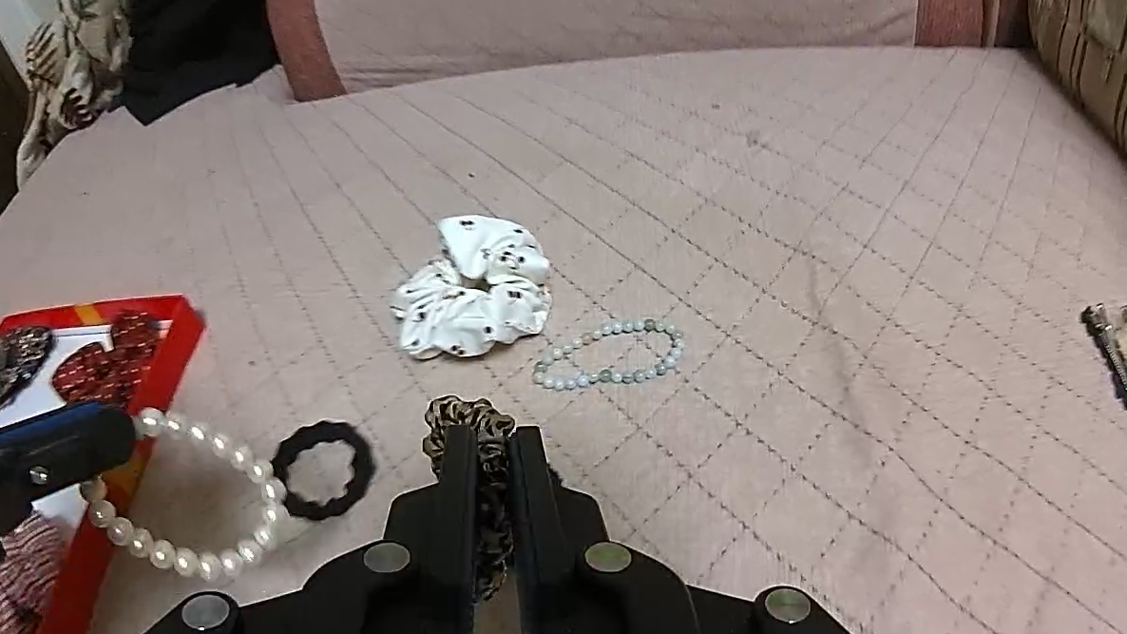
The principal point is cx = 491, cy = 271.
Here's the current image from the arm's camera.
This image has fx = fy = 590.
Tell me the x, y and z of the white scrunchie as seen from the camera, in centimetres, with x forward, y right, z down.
(29.8, -2.1, 0.7)

